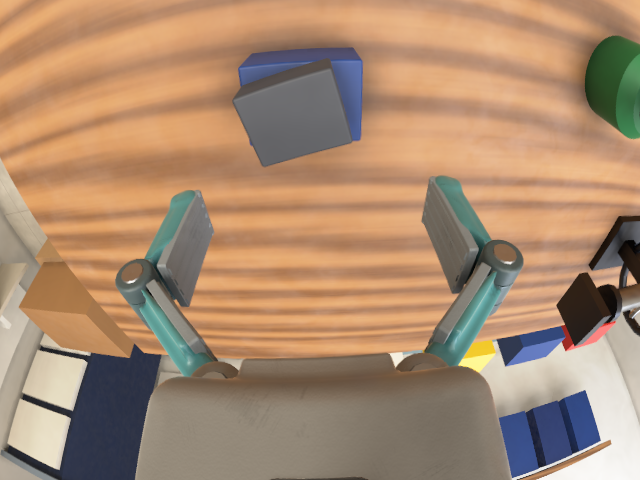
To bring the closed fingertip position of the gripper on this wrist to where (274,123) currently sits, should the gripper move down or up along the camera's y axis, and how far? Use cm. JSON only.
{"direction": "up", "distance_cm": 5.2}

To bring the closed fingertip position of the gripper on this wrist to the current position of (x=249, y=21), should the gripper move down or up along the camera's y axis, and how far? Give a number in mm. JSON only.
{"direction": "up", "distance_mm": 147}

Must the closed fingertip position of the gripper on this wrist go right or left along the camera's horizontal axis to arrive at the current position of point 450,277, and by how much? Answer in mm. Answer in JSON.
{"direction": "right", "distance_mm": 50}

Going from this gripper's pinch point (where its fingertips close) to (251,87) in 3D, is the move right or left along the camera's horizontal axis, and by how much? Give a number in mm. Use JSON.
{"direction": "left", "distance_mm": 39}

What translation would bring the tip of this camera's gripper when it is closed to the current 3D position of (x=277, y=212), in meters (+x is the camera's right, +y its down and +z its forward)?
(-0.042, -0.013, 0.191)

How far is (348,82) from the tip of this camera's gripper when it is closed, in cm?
10.2

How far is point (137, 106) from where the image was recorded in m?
0.235

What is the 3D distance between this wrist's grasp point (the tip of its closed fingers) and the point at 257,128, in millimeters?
75

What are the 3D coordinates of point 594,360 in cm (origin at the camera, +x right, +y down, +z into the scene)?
(292.8, 128.5, 233.7)

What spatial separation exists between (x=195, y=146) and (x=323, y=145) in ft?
0.474

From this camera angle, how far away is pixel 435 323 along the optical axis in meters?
0.495

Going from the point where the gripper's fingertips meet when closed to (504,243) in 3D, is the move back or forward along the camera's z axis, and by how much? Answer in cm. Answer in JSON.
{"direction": "back", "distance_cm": 4.1}

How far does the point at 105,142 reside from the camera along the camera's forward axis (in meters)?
0.256

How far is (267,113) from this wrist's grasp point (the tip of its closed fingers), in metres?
0.074

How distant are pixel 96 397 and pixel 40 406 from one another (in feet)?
1.367

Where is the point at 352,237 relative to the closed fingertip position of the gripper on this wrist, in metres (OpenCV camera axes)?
(0.038, 0.013, 0.218)

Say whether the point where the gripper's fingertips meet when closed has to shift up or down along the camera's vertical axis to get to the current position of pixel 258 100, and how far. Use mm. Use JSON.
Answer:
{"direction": "up", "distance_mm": 63}

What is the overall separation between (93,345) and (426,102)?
4.902 feet

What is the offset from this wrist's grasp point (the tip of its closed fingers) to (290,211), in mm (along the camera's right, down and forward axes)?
(-28, -14, 191)

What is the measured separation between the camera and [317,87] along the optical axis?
16.2 centimetres
